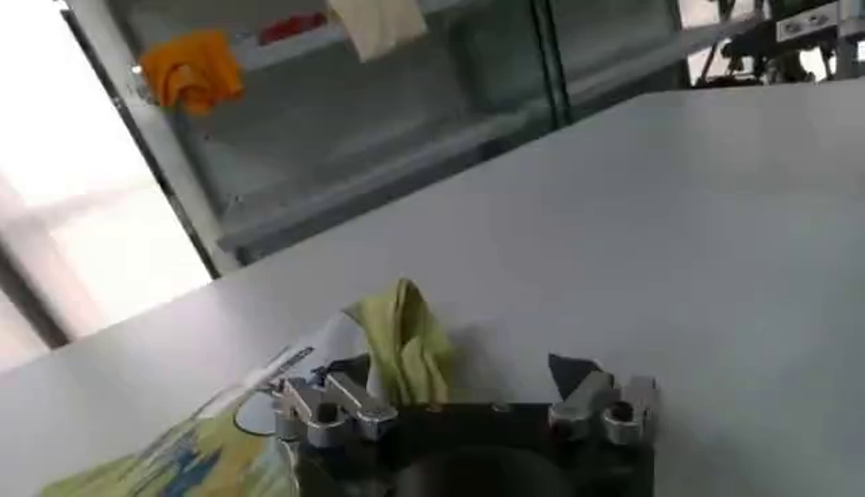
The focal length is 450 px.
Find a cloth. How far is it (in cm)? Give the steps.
Pixel: (191, 68)
Opposite edges: (154, 91), (233, 58)
Span in the image = sqrt((233 - 154)**2 + (91 - 58)**2) = 86 px
True span ~ 18.1 cm
Depth = focal length * true span / span in the image = 450 * 18.1 / 86 = 94.7 cm
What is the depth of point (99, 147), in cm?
142.4
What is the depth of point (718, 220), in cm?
33.0
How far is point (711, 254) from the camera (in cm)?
29.5
